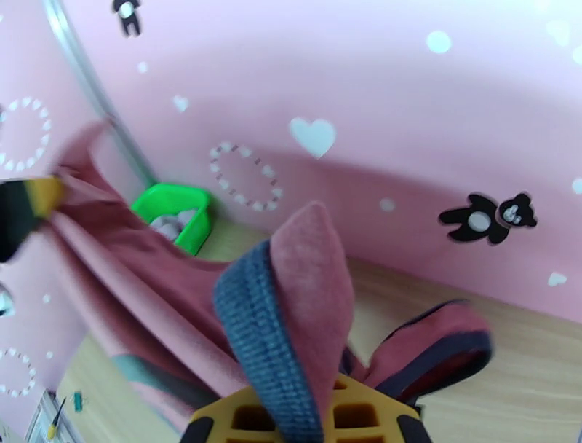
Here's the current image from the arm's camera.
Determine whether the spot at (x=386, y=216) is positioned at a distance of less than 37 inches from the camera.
Yes
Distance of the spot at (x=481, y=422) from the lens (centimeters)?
32.6 centimeters
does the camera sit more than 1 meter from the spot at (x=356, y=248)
No
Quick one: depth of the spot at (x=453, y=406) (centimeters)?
36.0 centimeters
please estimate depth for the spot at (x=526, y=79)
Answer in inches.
7.6 inches
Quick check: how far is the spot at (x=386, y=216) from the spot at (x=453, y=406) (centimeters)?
32.0 centimeters
